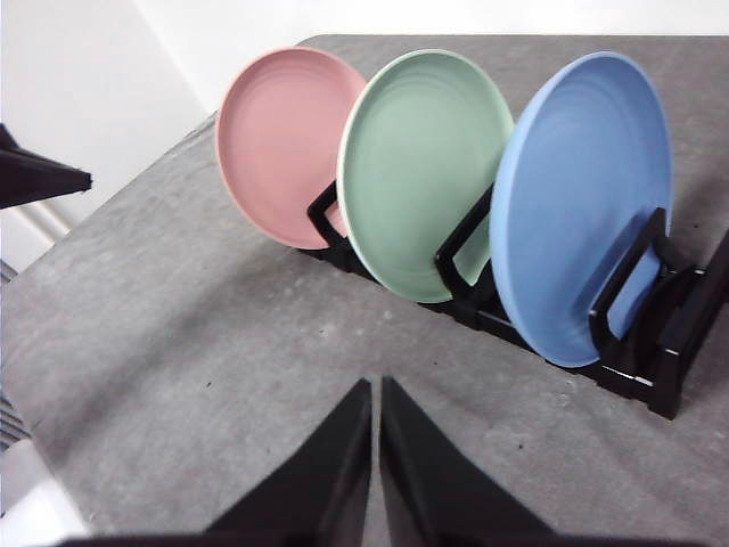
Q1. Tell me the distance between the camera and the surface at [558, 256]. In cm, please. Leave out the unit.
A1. 35.4

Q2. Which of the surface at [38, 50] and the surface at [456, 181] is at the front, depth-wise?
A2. surface at [456, 181]

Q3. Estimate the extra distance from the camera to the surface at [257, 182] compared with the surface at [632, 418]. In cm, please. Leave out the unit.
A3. 16.7

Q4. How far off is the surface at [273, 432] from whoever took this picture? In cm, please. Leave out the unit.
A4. 43.5

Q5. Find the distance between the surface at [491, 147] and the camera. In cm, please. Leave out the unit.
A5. 45.9

